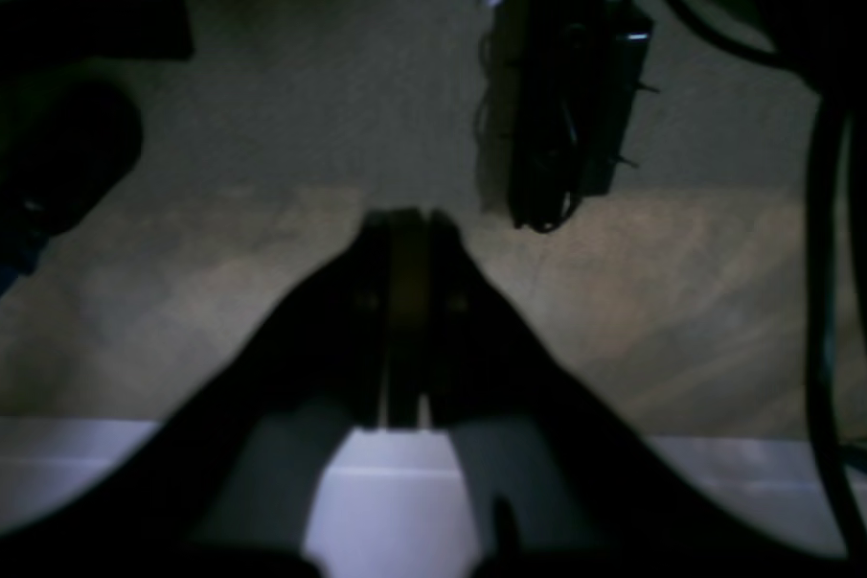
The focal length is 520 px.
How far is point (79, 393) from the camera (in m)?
1.187
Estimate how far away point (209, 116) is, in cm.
72.4
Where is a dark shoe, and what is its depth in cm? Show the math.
Pixel: (77, 153)
Edge pixels: (23, 209), (130, 101)
Span in the image = √((130 − 23)² + (209 − 101)²) = 152 px
Physical span ≈ 20.0 cm
Depth = focal length × physical span ÷ span in the image = 520 × 20.0 ÷ 152 = 68.4 cm
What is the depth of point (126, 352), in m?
1.078
